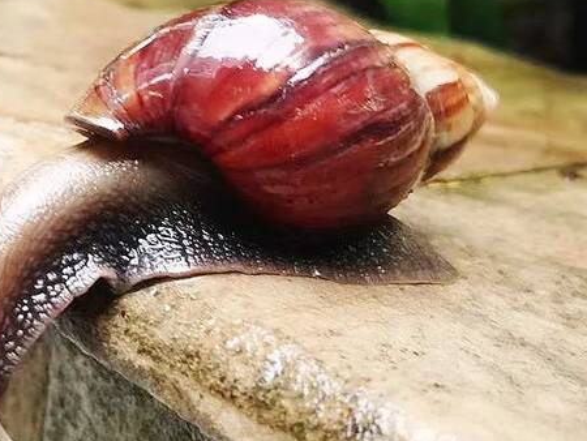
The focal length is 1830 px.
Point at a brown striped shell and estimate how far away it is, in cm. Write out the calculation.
Position in the image: (291, 106)
Opposite edges: (102, 77), (468, 133)
Size in the image = sqrt((468 - 102)**2 + (133 - 77)**2) = 370 px
True size ~ 6.6 cm
Depth = focal length * true size / size in the image = 1830 * 6.6 / 370 = 32.6 cm
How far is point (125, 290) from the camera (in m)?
0.323
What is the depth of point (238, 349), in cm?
30.5
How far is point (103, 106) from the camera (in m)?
0.337
